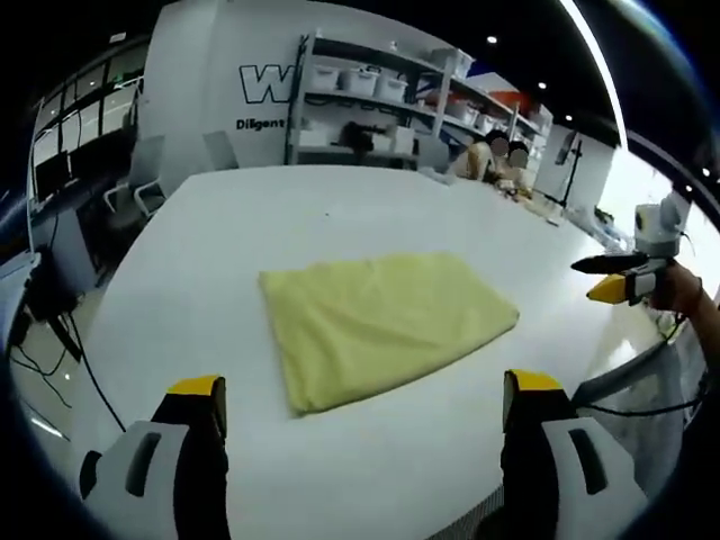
How far off is pixel 422,461 from whoever took this picture? Use m.
I'd estimate 0.16 metres.
Kindly provide the distance between pixel 387,279 and pixel 448,212. Use m.
The distance is about 0.48 metres.
dist pixel 387,149 to pixel 334,134? Use m.
The distance is about 0.59 metres.
Need to know the nearer one: pixel 387,279 or pixel 270,154.
Pretty sure it's pixel 387,279.
